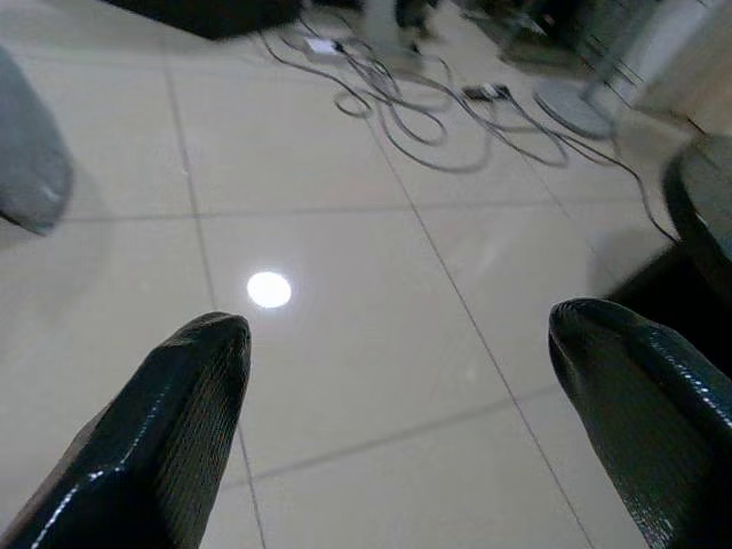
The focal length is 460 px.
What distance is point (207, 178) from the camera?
1.043 metres

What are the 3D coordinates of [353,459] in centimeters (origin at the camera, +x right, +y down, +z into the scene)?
(-1.4, 31.9, 77.1)

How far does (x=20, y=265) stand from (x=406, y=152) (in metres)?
0.938

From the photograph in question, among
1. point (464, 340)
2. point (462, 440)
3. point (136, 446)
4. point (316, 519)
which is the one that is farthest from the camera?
point (464, 340)

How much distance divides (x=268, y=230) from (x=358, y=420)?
0.441 metres

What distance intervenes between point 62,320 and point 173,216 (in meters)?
0.285

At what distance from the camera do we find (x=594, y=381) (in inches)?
3.39

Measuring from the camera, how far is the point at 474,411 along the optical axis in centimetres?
88.7

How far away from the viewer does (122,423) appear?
0.061 m

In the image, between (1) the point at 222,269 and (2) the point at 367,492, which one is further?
(1) the point at 222,269

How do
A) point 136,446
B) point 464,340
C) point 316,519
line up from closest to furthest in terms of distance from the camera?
point 136,446, point 316,519, point 464,340

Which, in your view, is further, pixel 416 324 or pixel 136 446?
pixel 416 324

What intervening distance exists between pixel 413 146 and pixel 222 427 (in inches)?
52.14

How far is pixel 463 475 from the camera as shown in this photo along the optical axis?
0.810 metres

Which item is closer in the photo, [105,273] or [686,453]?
[686,453]

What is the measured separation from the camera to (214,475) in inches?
3.21

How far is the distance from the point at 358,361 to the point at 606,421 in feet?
2.667

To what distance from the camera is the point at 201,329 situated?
0.275ft

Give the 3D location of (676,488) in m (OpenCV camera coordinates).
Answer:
(0.045, 0.032, 0.066)

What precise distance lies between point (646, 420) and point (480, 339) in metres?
0.953

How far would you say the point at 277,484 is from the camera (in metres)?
0.713

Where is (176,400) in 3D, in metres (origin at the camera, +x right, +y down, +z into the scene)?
(-0.026, 0.019, 0.065)

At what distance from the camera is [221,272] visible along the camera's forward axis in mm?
910
